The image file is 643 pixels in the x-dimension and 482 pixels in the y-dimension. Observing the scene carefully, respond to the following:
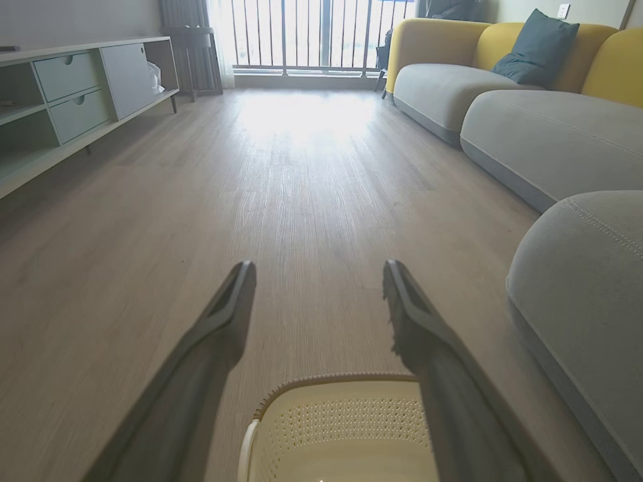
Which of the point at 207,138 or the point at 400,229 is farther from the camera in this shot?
the point at 207,138

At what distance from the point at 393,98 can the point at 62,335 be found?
8.641ft

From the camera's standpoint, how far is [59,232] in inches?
41.68

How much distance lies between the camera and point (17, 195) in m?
1.275

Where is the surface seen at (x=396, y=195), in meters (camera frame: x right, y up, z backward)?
(0.299, 0.185, -1.314)

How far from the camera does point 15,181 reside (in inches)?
38.33

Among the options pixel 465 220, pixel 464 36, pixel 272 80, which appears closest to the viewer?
pixel 465 220

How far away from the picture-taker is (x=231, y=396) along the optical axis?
58.8cm

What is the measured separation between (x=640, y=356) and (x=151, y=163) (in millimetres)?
1749

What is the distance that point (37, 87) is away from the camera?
3.442 ft

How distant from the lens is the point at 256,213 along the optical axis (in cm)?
116.6

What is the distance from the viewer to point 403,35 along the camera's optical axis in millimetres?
2451

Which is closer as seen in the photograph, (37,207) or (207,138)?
(37,207)

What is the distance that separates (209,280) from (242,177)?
685 mm

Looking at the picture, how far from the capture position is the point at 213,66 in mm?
2820

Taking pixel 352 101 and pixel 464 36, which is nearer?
pixel 464 36

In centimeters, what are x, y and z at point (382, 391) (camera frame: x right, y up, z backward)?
(9.0, -22.3, -48.7)

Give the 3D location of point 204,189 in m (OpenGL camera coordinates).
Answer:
(-0.472, 0.210, -1.332)

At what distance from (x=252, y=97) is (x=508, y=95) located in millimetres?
2133

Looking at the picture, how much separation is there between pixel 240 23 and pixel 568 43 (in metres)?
2.690

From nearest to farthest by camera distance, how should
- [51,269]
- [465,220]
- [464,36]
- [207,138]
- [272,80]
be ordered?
[51,269] < [465,220] < [207,138] < [464,36] < [272,80]

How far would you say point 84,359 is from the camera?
677mm

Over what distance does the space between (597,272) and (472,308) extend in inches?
13.90
